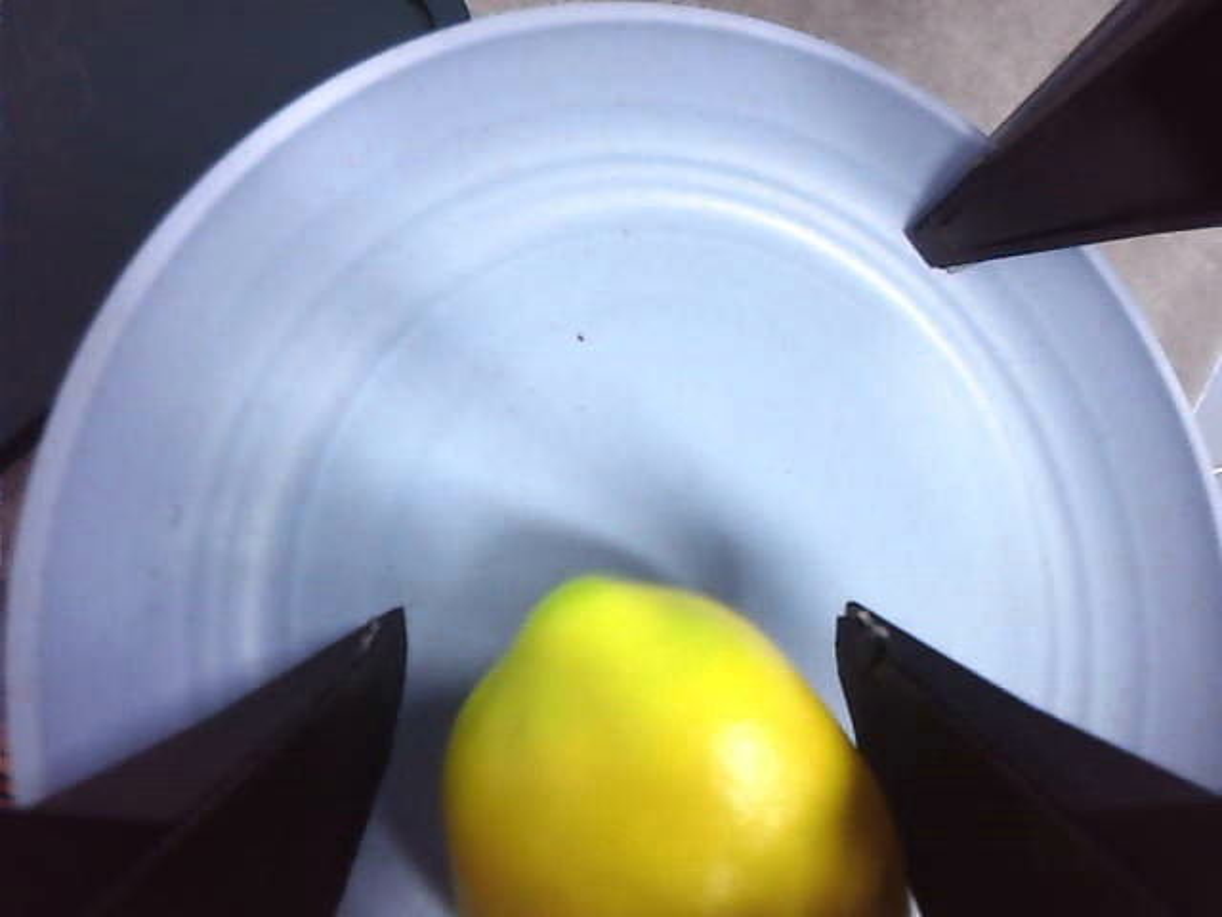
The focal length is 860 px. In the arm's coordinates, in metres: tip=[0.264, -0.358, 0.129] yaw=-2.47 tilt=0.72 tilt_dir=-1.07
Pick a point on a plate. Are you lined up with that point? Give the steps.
Plate: pixel (631, 289)
Spot straight below the gripper: (625, 635)
Offset right in the picture ≈ 0.004 m
Offset up in the picture ≈ 0.069 m
Picture right, in the arm's axes = (cos(yaw), sin(yaw)) = (cos(-2.47), sin(-2.47)) = (-0.783, -0.622)
Picture up, in the arm's axes = (-sin(yaw), cos(yaw)) = (0.622, -0.783)
Move = offset right × picture right + offset up × picture up = 0.004 × (-0.783, -0.622) + 0.069 × (0.622, -0.783) = (0.040, -0.057) m
Target = tip + move = (0.264, -0.358) + (0.040, -0.057) = (0.304, -0.415) m
Distance to move = √(0.040² + (-0.057)²) = 0.070 m
Lined up (within 0.02 m)? 0.070 ≥ 0.02, so no
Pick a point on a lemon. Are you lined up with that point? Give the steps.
Lemon: pixel (667, 763)
Spot straight below the gripper: (625, 635)
Offset right in the picture ≈ 0.000 m
Offset up in the picture ≈ -0.019 m
Picture right, in the arm's axes = (cos(yaw), sin(yaw)) = (cos(-2.47), sin(-2.47)) = (-0.783, -0.622)
Picture up, in the arm's axes = (-sin(yaw), cos(yaw)) = (0.622, -0.783)
Move = offset right × picture right + offset up × picture up = 0.000 × (-0.783, -0.622) + (-0.019) × (0.622, -0.783) = (-0.012, 0.015) m
Target = tip + move = (0.264, -0.358) + (-0.012, 0.015) = (0.252, -0.343) m
Distance to move = √((-0.012)² + 0.015²) = 0.019 m
Lined up (within 0.02 m)? 0.019 < 0.02, so yes
